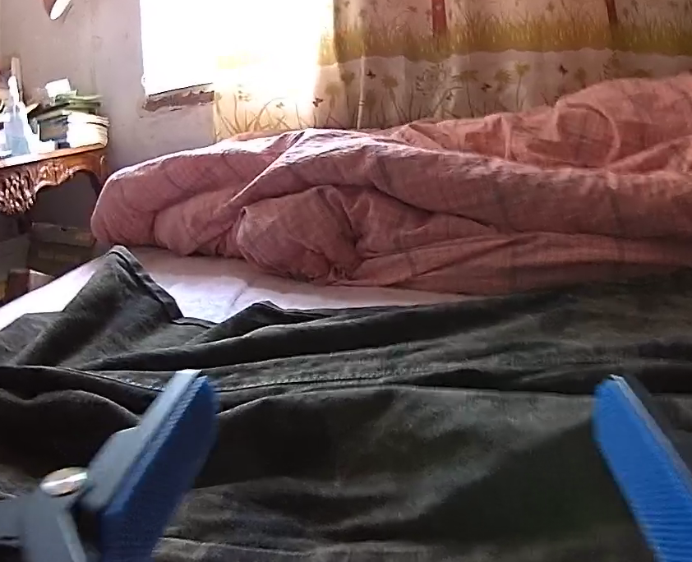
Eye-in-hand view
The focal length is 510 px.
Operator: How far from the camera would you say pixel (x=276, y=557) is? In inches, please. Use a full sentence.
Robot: The camera is separated from pixel (x=276, y=557) by 7.8 inches.
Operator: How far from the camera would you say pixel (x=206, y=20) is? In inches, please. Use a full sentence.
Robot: The camera is separated from pixel (x=206, y=20) by 51.1 inches.
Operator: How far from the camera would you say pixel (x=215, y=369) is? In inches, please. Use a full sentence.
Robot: The camera is separated from pixel (x=215, y=369) by 12.8 inches.
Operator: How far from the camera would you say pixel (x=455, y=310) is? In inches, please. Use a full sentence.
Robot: The camera is separated from pixel (x=455, y=310) by 17.2 inches.
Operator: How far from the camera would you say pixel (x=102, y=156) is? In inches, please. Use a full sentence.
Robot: The camera is separated from pixel (x=102, y=156) by 55.8 inches.
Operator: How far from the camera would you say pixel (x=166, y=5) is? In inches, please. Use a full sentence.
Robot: The camera is separated from pixel (x=166, y=5) by 51.2 inches.
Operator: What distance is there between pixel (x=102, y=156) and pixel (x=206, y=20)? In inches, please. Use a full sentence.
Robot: Between pixel (x=102, y=156) and pixel (x=206, y=20), the distance is 20.6 inches.
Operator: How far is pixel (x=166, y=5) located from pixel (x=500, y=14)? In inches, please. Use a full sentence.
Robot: Pixel (x=166, y=5) and pixel (x=500, y=14) sit about 38.7 inches from each other.
